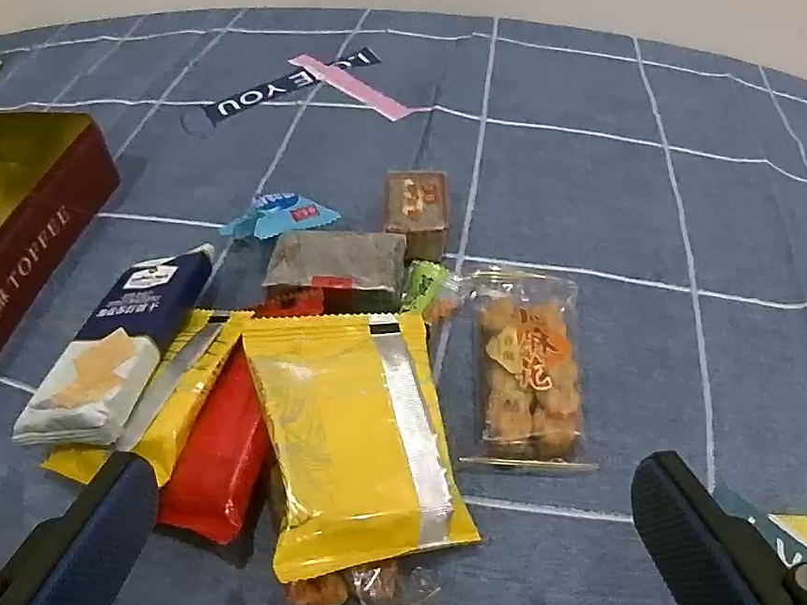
The real-world width of the yellow pack at column 347, row 391 is close to 2 inches.
The z-distance from the camera to the yellow pack at column 347, row 391 is 8 inches.
